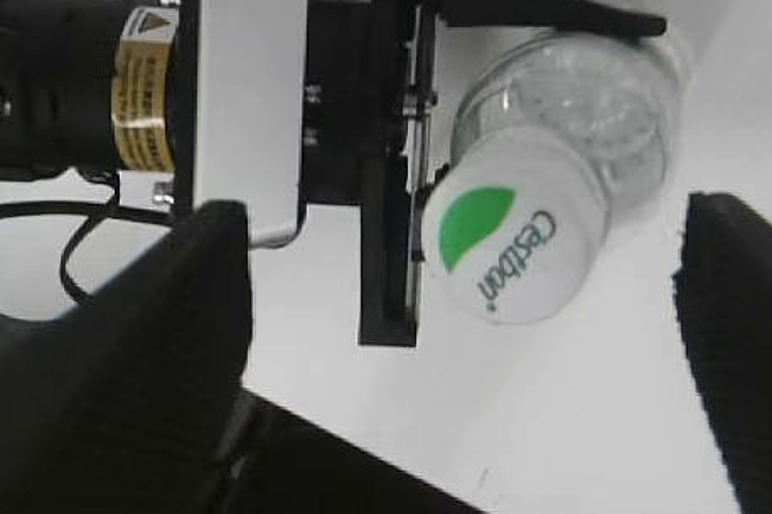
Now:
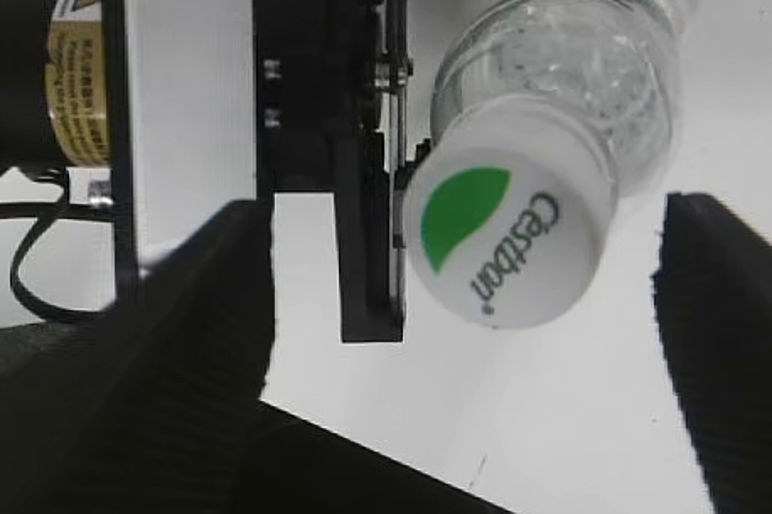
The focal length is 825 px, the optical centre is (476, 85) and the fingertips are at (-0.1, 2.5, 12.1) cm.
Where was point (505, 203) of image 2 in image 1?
[510, 217]
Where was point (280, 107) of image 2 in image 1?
[318, 127]
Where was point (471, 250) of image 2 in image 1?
[479, 255]
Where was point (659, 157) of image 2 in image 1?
[654, 187]
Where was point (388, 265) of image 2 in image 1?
[406, 277]
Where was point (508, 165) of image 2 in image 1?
[514, 186]
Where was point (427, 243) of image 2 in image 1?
[442, 248]
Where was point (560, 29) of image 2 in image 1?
[572, 71]
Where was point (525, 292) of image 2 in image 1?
[524, 293]
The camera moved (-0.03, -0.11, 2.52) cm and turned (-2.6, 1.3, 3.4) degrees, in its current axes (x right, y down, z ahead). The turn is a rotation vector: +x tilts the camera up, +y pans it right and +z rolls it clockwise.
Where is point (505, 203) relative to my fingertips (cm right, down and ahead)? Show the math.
In image 1: (510, 217)
Lens distortion: small
Without the rotation = (510, 217) rotated by (2.6, -1.3, -3.4) degrees = (498, 177)
Shift in y = 177 - 203 = -26 px
Pixels from centre = 177 - 85 = 92 px
Depth = (focal length × move down - pixels from centre × move ahead) / shift = (825 × (-0.11) - 92 × 2.52) / (-26) = (-90.75 - 231.84) / (-26) = -322.59 / (-26) = 12.4 cm
Right of the camera = (x - centre x) × depth / focal length = (505 - 476) × 12.4 / 825 = 0.4 cm
Down from the camera = (y - centre y) × depth / focal length = (203 - 85) × 12.4 / 825 = 1.8 cm
Offset = (right, down, depth) - fingertips = (0.4, 1.8, 12.4) - (-0.1, 2.5, 12.1) = (0.5, -0.7, 0.3) cm
Between the fingers? maybe
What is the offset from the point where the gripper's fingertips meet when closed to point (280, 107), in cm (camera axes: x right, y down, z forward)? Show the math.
In image 1: (318, 127)
Lens distortion: small
Without the rotation = (318, 127) rotated by (2.6, -1.3, -3.4) degrees = (300, 100)
Shift in x = 300 - 280 = 20 px
Pixels from centre = 300 - 476 = -176 px
Depth = (focal length × move right - pixels from centre × move ahead) / shift = (825 × (-0.03) - (-176) × 2.52) / 20 = (-24.75 - (-443.52)) / 20 = 418.77 / 20 = 20.9 cm
Right of the camera = (x - centre x) × depth / focal length = (280 - 476) × 20.9 / 825 = -5.0 cm
Down from the camera = (y - centre y) × depth / focal length = (107 - 85) × 20.9 / 825 = 0.6 cm
Offset = (right, down, depth) - fingertips = (-5.0, 0.6, 20.9) - (-0.1, 2.5, 12.1) = (-4.9, -1.9, 8.8) cm
Between the fingers? no
